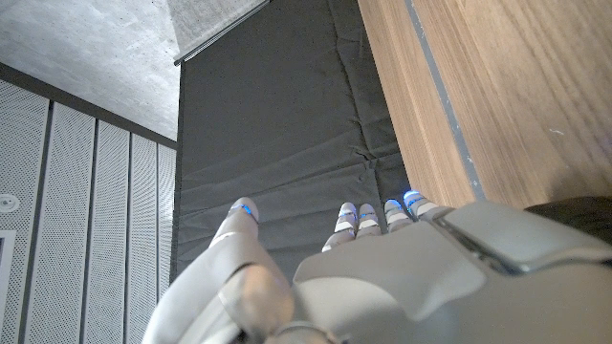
(1) Please report the distance between the lens and point (286, 57). In centimetres, please.
Solution: From the lens, point (286, 57) is about 80.4 cm away.
(2) Okay, point (140, 124) versus point (94, 296): which one's closer to the camera?
Solution: Depth-wise, of point (140, 124) and point (94, 296), the nearer is point (94, 296).
(3) What's the z-distance of point (334, 177) from the camera in centimetres?
Solution: Looking through the camera, point (334, 177) is about 64.3 cm away.
(4) What is the depth value of point (527, 13) in centimetres?
Solution: In this image, the depth of point (527, 13) is roughly 12.3 cm.
